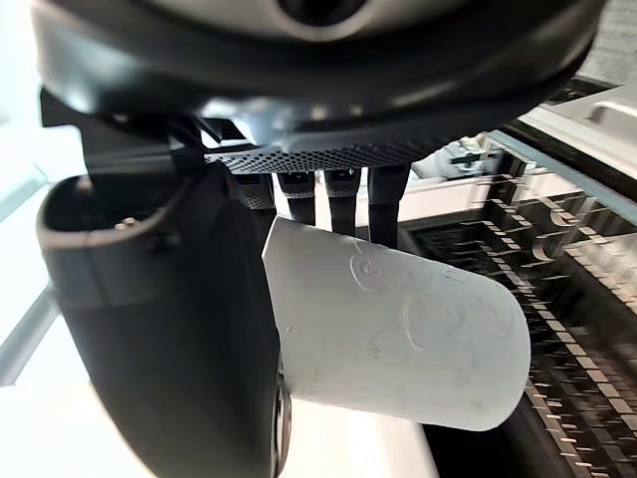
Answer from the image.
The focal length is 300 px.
Between the surface at (613, 321) and the surface at (286, 167), the one lying at greater depth is the surface at (613, 321).
The surface at (290, 235) sits 0.11 m from the camera.
From the viewpoint of this photo, the surface at (245, 206) is 0.06 m away.
From the lens, the surface at (387, 278) is about 0.10 m away.
Along the camera's viewing axis, the surface at (257, 187) is 0.12 m out.
